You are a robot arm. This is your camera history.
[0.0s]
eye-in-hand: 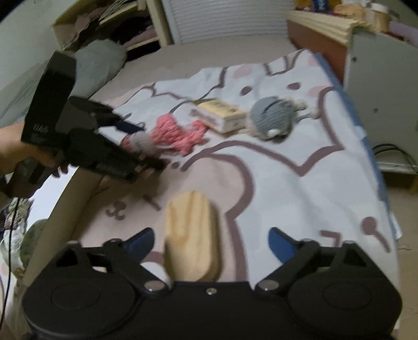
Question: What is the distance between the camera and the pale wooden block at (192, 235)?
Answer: 15.8 cm.

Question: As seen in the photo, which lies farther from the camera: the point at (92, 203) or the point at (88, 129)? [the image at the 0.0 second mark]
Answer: The point at (92, 203).

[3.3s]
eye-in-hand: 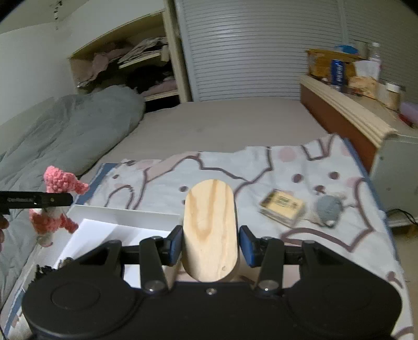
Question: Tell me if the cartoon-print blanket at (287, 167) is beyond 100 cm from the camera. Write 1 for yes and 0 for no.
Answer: 0

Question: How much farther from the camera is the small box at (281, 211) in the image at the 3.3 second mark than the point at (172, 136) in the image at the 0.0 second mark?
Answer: 6.8 cm.

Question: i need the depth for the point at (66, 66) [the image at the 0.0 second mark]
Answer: 11.0 cm.

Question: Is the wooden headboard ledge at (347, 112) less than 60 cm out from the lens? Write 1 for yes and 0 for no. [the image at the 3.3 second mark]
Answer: 1

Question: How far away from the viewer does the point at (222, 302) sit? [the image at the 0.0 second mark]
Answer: 5.0 cm.

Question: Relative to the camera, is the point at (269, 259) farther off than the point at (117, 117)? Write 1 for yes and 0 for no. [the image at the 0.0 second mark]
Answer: 0

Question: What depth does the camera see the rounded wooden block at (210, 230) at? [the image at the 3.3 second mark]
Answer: 13.2 cm.

